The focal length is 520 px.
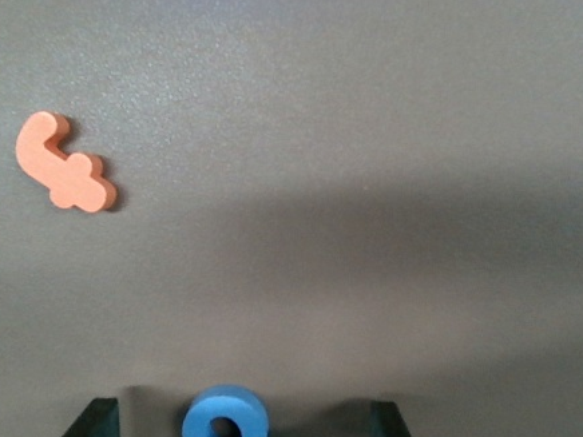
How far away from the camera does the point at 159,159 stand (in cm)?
14.9

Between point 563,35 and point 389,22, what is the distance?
46mm

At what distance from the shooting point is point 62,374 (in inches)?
6.19

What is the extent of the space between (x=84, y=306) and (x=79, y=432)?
3.9cm

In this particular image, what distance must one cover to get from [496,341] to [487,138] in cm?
5.8

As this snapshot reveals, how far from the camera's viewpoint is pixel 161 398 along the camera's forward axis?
0.16 meters

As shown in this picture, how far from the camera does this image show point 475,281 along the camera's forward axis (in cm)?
14.7

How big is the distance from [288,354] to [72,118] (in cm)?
9.3

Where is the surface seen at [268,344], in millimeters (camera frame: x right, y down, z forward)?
(-7, 37, 152)

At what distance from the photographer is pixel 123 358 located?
0.16 meters

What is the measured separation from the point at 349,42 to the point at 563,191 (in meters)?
0.07

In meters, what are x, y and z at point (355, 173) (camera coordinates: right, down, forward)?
(0.018, -0.013, 0.146)

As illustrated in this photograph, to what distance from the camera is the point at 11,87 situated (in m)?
0.15

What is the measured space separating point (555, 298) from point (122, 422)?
0.13 meters

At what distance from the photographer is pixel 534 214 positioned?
0.474ft

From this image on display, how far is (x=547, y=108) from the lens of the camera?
141 millimetres

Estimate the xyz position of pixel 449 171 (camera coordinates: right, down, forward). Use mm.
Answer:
(44, -13, 144)

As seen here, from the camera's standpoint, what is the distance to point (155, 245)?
15.1 cm
